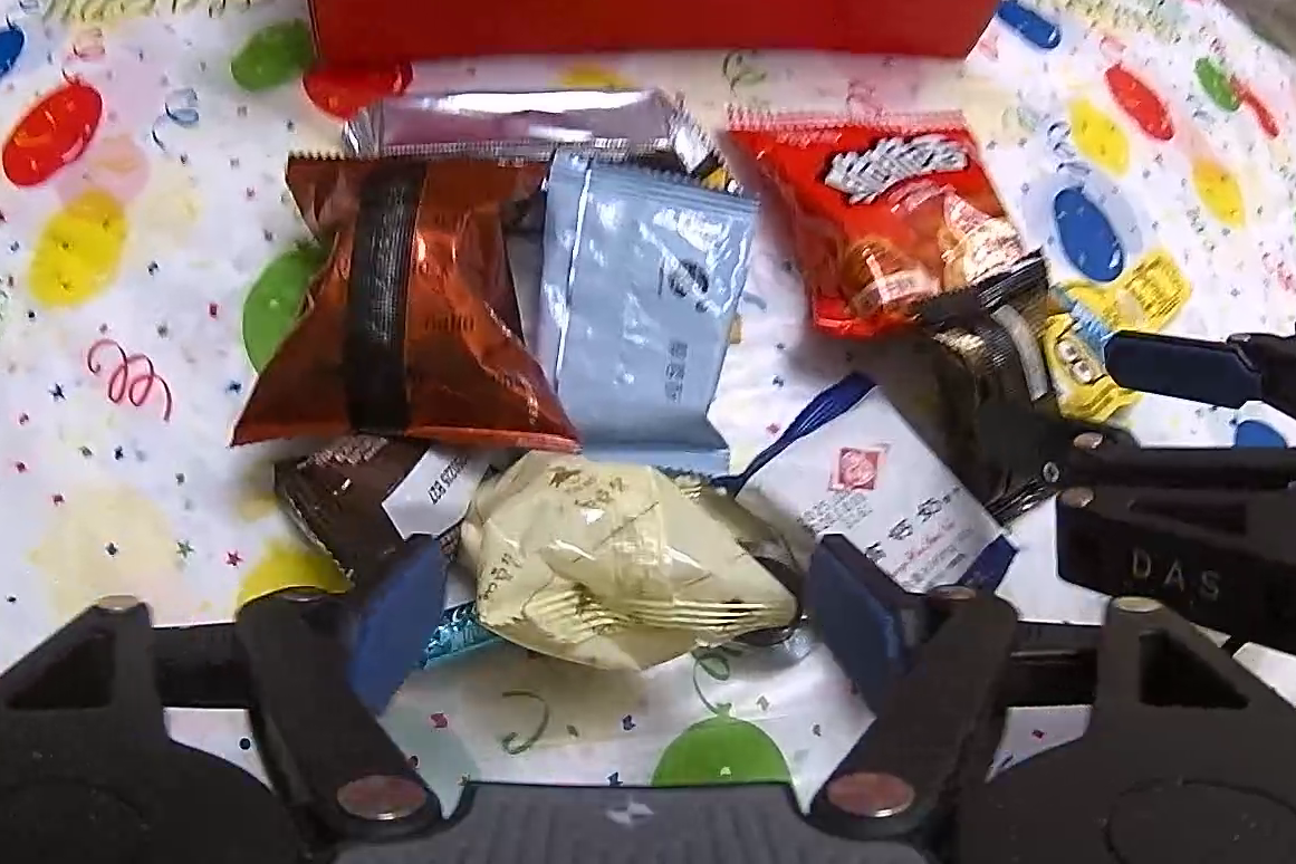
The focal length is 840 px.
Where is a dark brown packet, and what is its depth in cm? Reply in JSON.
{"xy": [403, 339], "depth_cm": 19.5}
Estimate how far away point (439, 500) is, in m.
0.19
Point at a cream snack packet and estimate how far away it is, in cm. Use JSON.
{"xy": [602, 566], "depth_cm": 16.2}
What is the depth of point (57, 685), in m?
0.07
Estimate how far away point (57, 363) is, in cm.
22.0
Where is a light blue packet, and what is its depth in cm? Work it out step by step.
Pixel: (645, 255)
Opposite edges: (540, 301), (730, 324)
Size in the image = sqrt((730 - 540)^2 + (324 - 301)^2) = 191 px
Real size ≈ 5.3 cm
Depth = focal length * real size / size in the image = 840 * 5.3 / 191 = 23.3 cm
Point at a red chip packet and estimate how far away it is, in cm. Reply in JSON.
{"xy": [893, 203], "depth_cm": 25.7}
